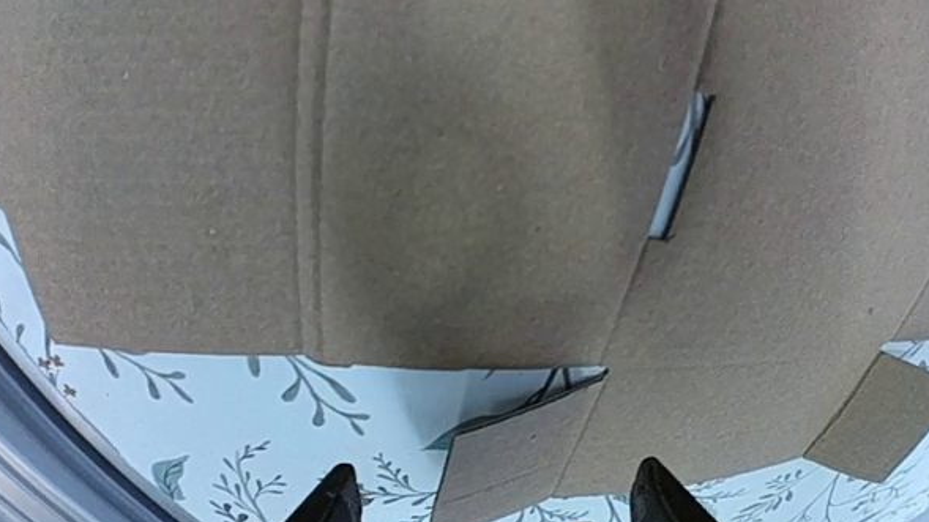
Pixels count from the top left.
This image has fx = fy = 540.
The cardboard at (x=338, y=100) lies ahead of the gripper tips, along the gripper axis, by 0.016 m.
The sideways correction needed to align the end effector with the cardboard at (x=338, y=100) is 0.024 m left.
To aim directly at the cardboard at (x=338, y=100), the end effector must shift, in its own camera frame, up.
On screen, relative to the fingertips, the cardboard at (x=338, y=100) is higher.
